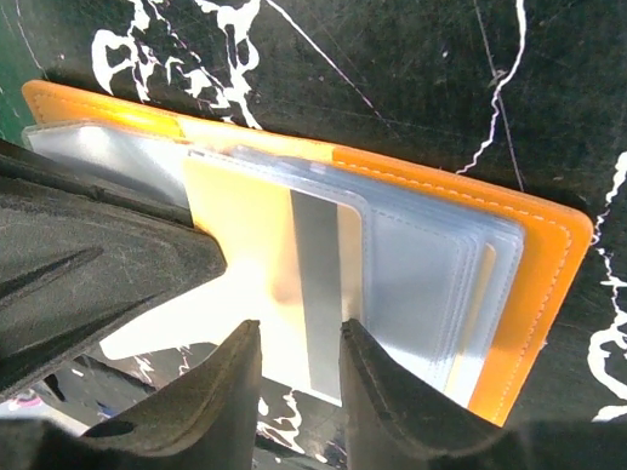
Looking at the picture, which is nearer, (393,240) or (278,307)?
(393,240)

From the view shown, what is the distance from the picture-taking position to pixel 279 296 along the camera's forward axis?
159 mm

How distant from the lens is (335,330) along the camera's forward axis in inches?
6.20

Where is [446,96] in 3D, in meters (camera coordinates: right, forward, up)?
(0.026, 0.105, 0.027)

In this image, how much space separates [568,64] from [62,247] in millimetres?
119

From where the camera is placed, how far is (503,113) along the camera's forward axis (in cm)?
10.2

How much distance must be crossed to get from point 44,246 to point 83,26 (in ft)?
0.189

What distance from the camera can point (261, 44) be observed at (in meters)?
0.116

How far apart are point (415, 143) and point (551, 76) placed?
1.19 inches

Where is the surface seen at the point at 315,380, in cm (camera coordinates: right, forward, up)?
(0.1, 18.3, -5.2)

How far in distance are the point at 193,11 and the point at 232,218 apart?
5.3 centimetres

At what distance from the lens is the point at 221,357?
0.108 metres

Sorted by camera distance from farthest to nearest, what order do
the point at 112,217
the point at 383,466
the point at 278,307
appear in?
1. the point at 278,307
2. the point at 112,217
3. the point at 383,466

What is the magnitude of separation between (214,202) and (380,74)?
0.198 ft

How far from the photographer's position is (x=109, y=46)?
137 millimetres

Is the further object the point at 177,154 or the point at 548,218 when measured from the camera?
the point at 177,154

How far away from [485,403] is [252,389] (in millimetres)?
76

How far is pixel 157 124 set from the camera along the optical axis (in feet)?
0.473

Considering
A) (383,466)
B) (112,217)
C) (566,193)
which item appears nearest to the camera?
(383,466)

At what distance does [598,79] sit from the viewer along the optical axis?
0.091 m

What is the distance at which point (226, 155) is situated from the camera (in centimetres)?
13.6

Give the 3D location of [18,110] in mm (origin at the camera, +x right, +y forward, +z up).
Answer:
(-99, 175, 41)

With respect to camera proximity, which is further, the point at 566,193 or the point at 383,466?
the point at 566,193
